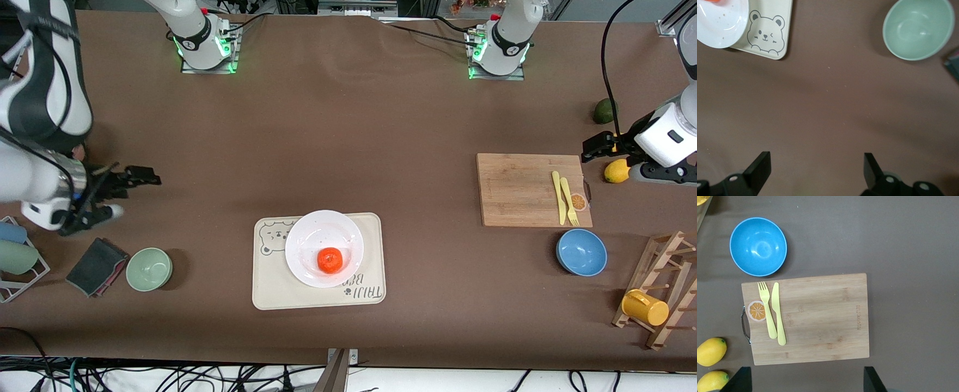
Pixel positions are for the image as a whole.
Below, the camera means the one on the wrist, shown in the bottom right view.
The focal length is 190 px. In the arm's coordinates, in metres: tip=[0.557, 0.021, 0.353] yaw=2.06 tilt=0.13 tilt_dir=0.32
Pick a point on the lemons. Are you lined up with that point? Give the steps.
Lemons: pixel (711, 351)
Spot straight below the gripper: (818, 294)
Gap right in the image ≈ -0.283 m
Gap up in the image ≈ -0.138 m
Image right, in the arm's axes = (cos(yaw), sin(yaw)) = (cos(2.06), sin(2.06)) = (-0.470, 0.883)
Image up, in the arm's axes = (-sin(yaw), cos(yaw)) = (-0.883, -0.470)
Move = gap right × image right + gap up × image up = -0.283 × (-0.470, 0.883) + (-0.138) × (-0.883, -0.470) = (0.255, -0.185) m
Target = tip + move = (0.557, 0.021) + (0.255, -0.185) = (0.812, -0.164) m
Length of the move = √(0.255² + (-0.185)²) = 0.315 m
Lined up (within 0.02 m)? 0.315 ≥ 0.02, so no
